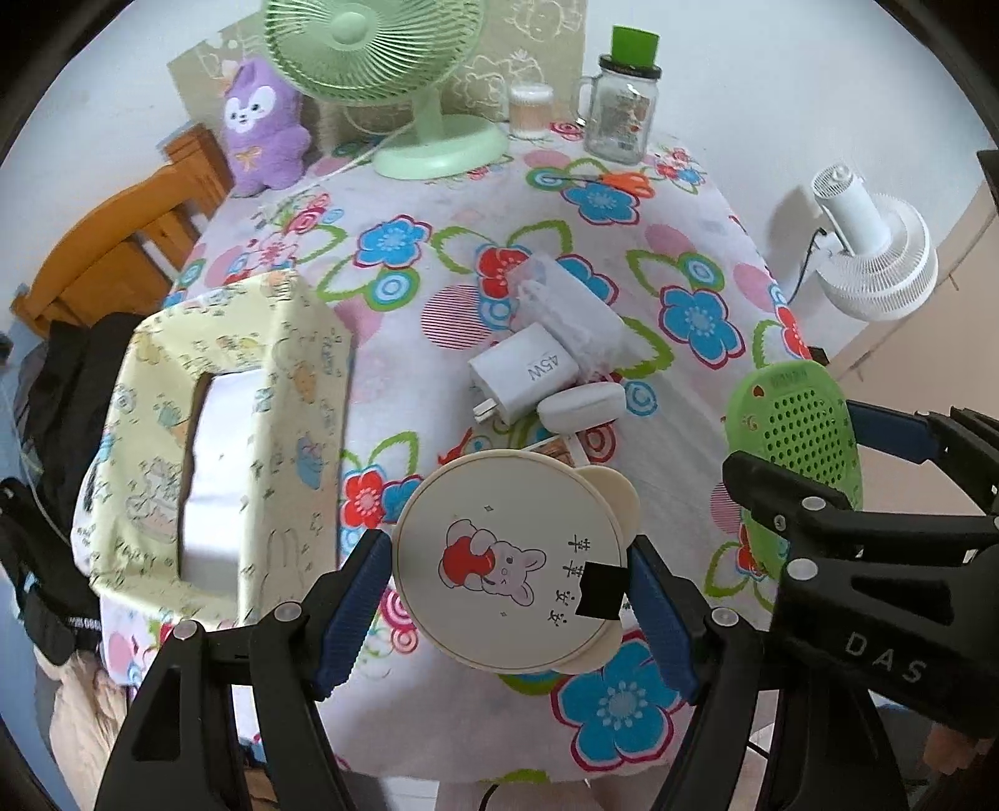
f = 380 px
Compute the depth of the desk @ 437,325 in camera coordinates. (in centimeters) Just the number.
28.2
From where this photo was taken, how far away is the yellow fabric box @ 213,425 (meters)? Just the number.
0.248
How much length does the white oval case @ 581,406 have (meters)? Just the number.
0.053
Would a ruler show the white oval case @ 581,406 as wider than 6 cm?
no
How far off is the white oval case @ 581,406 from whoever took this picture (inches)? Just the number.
8.6
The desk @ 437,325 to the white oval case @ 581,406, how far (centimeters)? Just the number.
13.3
